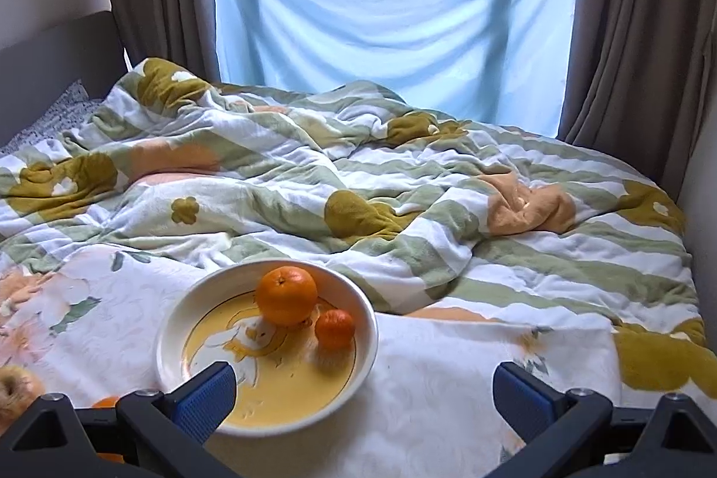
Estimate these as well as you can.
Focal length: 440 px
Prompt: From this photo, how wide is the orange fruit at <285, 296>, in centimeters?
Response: 5.6

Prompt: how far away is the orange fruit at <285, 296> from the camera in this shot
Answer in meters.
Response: 0.383

